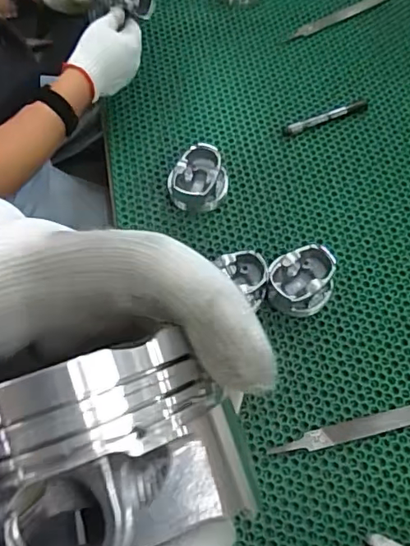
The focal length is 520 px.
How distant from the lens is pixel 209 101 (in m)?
0.82

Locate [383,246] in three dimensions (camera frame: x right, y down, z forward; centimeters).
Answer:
(23.8, -3.6, 68.0)

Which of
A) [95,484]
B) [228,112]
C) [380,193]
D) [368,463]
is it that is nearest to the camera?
[95,484]

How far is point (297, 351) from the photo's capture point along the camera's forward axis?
0.62 m

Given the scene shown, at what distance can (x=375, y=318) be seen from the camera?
0.64 meters

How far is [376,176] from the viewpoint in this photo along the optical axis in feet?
2.41

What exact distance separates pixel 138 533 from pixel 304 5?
962mm

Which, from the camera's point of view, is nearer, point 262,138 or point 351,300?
point 351,300

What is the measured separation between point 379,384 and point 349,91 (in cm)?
45.9

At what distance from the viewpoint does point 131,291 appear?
135 mm

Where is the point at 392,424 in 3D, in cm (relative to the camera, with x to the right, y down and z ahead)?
(20.8, 16.7, 57.3)

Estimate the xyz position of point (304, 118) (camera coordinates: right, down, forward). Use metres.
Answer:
(0.153, -0.236, 0.778)

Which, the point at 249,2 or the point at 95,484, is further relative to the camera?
the point at 249,2

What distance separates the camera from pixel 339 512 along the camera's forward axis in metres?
0.54

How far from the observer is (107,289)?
13.6 centimetres

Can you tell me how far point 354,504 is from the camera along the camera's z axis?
21.32 inches

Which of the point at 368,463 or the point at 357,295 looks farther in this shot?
the point at 357,295

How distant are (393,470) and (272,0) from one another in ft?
2.52

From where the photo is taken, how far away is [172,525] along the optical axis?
0.396 feet

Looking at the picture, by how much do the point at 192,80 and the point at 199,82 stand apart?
1.2cm

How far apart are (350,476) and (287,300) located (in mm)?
199

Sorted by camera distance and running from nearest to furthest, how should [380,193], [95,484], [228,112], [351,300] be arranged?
1. [95,484]
2. [351,300]
3. [380,193]
4. [228,112]

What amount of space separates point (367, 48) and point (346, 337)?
509 mm
